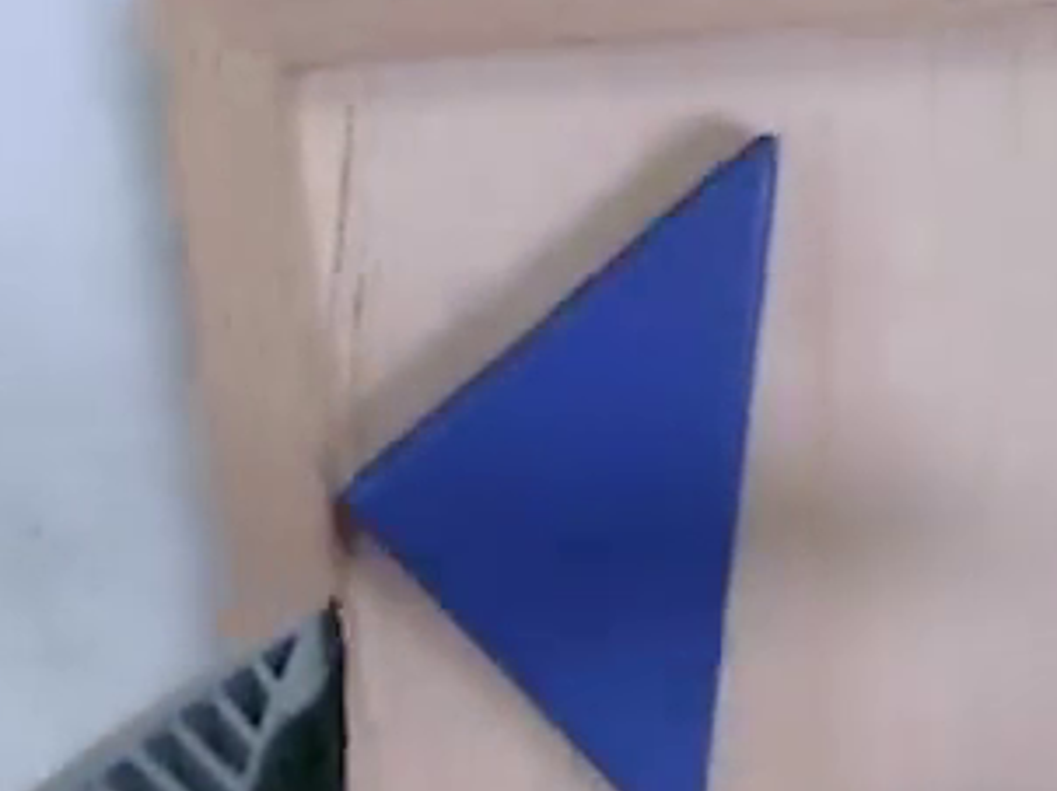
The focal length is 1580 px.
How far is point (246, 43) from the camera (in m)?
0.144
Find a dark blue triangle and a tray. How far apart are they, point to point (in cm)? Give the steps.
Dark blue triangle: pixel (600, 495), depth ≈ 15.3 cm
Tray: pixel (239, 246), depth ≈ 14.9 cm
Difference in the image plane ≈ 4.2 cm
Depth difference = 15.3 - 14.9 = 0.4 cm
Total distance = √(difference in the image plane² + depth difference²) = √(4.2² + 0.4²) = 4.2 cm
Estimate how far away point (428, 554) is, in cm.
15.6
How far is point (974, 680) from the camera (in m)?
0.156
